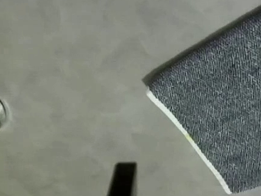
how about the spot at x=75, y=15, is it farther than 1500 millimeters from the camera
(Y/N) N
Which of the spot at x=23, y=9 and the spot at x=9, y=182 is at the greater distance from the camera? The spot at x=9, y=182
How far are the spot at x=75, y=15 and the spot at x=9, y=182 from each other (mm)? ~355 millimeters
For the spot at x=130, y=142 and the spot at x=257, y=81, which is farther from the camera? The spot at x=130, y=142
